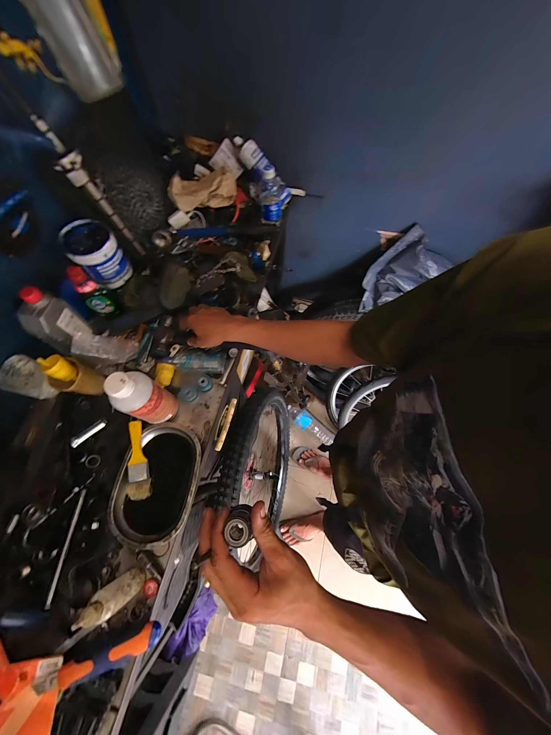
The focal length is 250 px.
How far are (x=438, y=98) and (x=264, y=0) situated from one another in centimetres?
37.4

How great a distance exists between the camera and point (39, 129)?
42.5cm

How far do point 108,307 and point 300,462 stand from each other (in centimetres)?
110.2

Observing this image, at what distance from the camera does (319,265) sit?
3.636 ft

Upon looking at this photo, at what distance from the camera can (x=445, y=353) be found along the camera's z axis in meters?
0.236

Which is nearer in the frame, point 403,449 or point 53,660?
point 403,449

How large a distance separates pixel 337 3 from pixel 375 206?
692mm

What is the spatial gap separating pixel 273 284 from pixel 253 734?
186.2cm

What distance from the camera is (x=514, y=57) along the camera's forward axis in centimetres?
43.1

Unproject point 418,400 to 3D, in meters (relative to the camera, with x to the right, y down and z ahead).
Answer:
(0.161, 0.037, 0.280)

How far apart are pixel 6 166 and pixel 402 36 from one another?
65.1cm

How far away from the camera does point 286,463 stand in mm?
1331

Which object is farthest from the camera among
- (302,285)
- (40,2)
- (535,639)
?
(302,285)

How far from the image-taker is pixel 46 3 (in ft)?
0.798

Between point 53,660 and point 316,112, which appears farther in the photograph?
point 316,112

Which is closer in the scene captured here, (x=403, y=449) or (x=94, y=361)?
(x=403, y=449)

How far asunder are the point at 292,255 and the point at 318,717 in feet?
6.171

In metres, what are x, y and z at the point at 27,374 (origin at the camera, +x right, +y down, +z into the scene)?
(-0.534, 0.015, 0.536)

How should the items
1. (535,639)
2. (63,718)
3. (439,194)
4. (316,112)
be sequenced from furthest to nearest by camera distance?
(439,194) > (316,112) > (63,718) > (535,639)

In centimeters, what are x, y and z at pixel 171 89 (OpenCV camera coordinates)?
(-27.1, -72.5, 65.2)

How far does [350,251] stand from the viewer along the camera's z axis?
1006mm

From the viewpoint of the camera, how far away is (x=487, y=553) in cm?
19.1

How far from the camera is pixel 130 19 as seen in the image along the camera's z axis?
53.7cm
